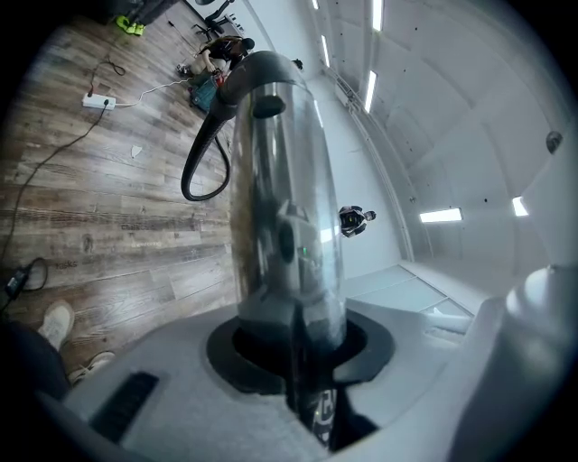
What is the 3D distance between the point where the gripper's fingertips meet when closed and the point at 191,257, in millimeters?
920

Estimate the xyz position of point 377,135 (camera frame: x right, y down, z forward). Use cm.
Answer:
(253.2, -292.4, 329.7)

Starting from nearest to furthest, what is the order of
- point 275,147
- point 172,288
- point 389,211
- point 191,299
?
point 275,147, point 172,288, point 191,299, point 389,211

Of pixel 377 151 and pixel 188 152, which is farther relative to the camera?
pixel 377 151

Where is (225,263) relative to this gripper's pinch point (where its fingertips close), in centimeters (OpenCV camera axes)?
(-55.2, 20.0, 89.1)

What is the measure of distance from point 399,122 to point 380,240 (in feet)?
11.084

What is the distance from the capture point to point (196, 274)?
738 mm

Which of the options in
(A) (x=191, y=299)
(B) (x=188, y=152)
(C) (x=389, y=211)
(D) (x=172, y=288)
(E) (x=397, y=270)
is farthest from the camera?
(C) (x=389, y=211)

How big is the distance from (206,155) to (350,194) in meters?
3.729

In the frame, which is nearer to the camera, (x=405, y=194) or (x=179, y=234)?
(x=179, y=234)

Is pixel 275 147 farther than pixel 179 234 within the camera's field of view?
No

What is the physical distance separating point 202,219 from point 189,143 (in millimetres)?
703

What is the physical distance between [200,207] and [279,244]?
1.124 meters

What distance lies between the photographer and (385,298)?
7.280 ft

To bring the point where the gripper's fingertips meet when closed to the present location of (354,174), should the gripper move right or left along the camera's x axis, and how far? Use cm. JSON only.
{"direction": "right", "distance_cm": 180.8}

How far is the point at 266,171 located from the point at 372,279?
3.987 meters

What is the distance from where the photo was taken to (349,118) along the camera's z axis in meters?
3.627

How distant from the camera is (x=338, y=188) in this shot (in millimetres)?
3899

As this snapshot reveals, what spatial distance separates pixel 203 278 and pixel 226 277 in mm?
203

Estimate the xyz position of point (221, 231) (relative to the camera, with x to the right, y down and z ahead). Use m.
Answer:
(-0.604, 0.002, 1.064)

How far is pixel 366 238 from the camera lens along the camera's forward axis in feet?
12.246

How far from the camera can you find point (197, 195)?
90.6 centimetres

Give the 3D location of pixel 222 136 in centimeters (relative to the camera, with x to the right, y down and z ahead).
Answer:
(-88.1, -116.9, 137.6)

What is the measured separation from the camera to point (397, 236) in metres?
3.483

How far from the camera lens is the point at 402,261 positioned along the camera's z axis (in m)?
3.404

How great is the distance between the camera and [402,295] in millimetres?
2032

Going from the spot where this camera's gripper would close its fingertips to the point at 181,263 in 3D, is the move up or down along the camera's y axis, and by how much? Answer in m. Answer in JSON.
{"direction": "down", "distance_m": 0.141}
